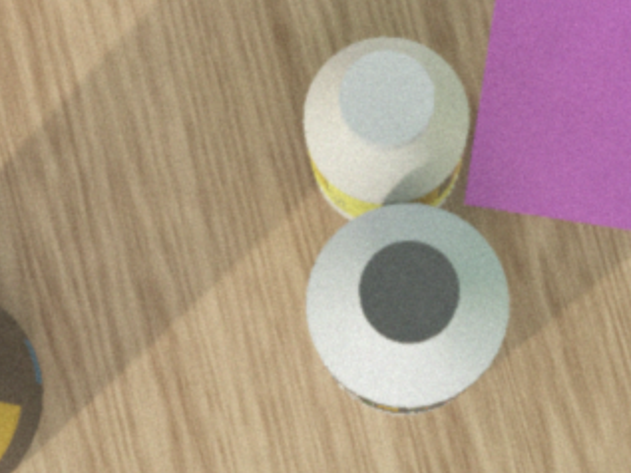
Question: Which sits in front relative to the camera, the bottle at (385,126) or the tile at (630,86)?
Answer: bottle

Question: Please tell me whether point (417,368) or point (610,56) is farther from the camera.
Answer: point (610,56)

Question: Which is further off, point (46,374) or point (460,374)?
Answer: point (46,374)

Question: How far is the tile at (630,86) away from point (417,368)? [inches] Just the number.
Answer: 7.1

Question: Identify whichever of point (219,146) and point (442,223) lies farther from the camera.
Answer: point (219,146)

Question: I need to know if point (44,378) is closer than 60 inches to the camera. Write 1 for yes and 0 for no.
Answer: 1

Question: How far from the bottle at (385,126) is point (610,56)? [inches] Just the number.
Answer: 6.0

